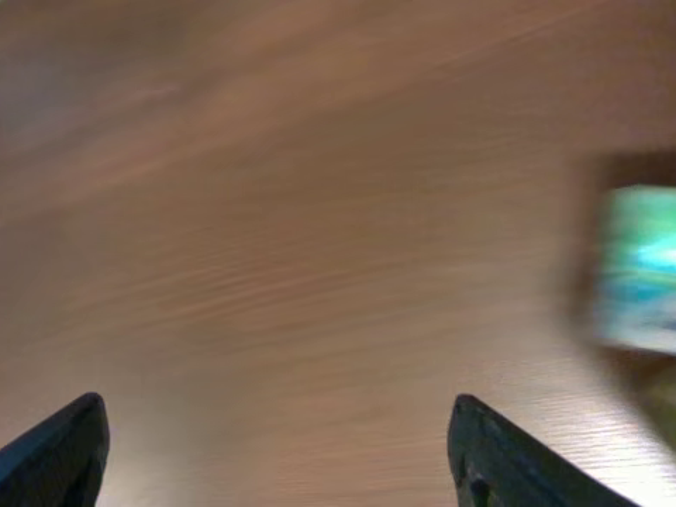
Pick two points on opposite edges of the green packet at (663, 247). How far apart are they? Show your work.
Physical size ≈ 7.5 cm
Endpoints: (661, 351), (665, 188)
Size in the image = √((665 − 661)² + (351 − 188)²) = 163 px
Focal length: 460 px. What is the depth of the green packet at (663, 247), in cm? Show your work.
Depth = focal length × physical size ÷ size in the image = 460 × 7.5 ÷ 163 = 21.2 cm
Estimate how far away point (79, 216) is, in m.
0.30
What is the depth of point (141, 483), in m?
0.32
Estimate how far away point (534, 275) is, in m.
0.24
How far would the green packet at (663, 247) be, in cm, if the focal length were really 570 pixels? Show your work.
Depth = focal length × physical size ÷ size in the image = 570 × 7.5 ÷ 163 = 26.2 cm
